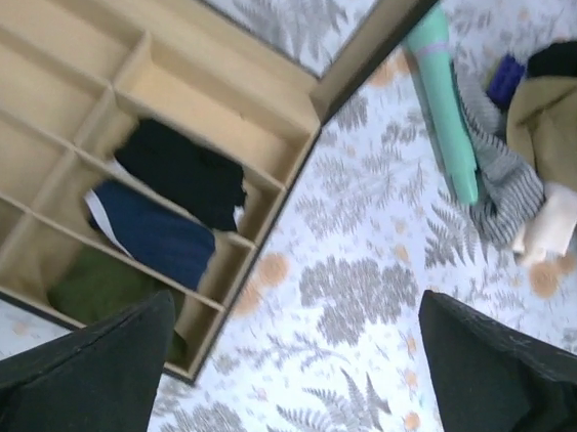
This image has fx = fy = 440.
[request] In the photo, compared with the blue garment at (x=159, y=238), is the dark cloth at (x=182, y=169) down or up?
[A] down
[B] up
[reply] [B] up
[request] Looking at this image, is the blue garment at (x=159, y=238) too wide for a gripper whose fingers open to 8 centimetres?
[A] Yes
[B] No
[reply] [B] No
